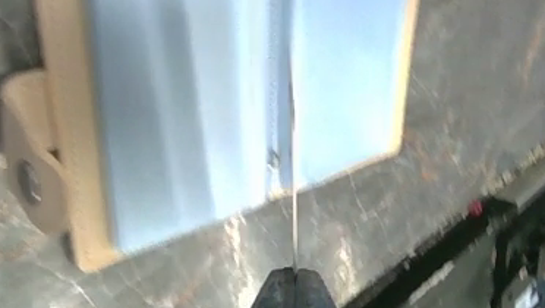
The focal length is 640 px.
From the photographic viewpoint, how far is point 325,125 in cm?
24.6

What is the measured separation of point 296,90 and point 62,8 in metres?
0.089

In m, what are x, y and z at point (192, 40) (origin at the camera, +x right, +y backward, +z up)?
(-0.024, -0.194, 0.034)

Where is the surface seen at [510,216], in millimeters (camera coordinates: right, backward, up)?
(161, -418, -42)

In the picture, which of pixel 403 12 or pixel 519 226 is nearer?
pixel 403 12

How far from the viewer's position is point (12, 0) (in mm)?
162

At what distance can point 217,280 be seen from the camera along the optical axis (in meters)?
0.240

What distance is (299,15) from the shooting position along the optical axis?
22.2cm

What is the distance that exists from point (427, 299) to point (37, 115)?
267mm

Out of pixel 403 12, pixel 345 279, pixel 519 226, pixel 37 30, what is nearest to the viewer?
pixel 37 30

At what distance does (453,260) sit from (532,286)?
135 millimetres

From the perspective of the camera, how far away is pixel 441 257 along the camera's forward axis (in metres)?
0.375

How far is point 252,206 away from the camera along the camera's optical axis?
231mm

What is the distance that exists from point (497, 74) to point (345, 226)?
0.132 metres

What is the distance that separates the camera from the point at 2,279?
0.179 metres

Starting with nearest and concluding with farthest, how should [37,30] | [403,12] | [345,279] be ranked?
1. [37,30]
2. [403,12]
3. [345,279]

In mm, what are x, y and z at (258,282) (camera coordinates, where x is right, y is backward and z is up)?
(-6, -257, -52)

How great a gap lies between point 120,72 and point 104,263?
0.059 metres

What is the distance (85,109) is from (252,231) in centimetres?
9.1

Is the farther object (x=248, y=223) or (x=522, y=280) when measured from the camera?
(x=522, y=280)

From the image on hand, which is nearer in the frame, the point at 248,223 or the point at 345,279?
the point at 248,223

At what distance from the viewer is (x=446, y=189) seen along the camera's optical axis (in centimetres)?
34.4

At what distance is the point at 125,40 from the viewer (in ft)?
0.589
